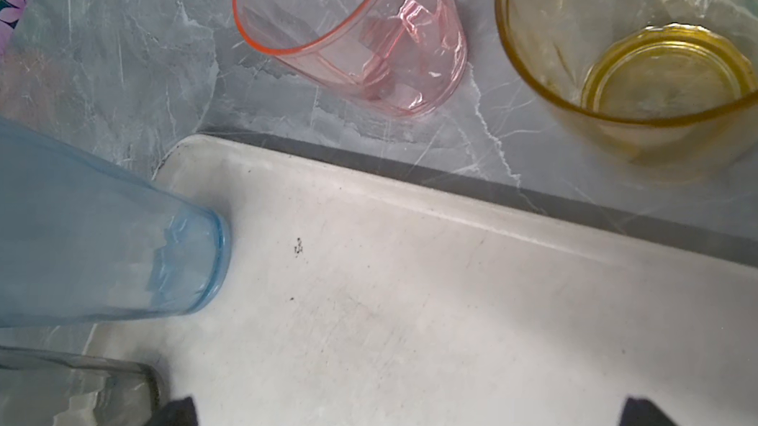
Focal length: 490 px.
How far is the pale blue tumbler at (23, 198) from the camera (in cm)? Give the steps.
Real size: about 7.9 cm
Edge pixels: (22, 126), (26, 325)
Size in the image = sqrt((26 - 22)^2 + (325 - 126)^2) = 199 px
Distance from the camera = focal length * real size / size in the image = 490 * 7.9 / 199 = 19.5 cm
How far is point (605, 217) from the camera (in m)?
0.20
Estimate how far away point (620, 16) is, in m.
0.20
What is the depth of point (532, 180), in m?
0.21
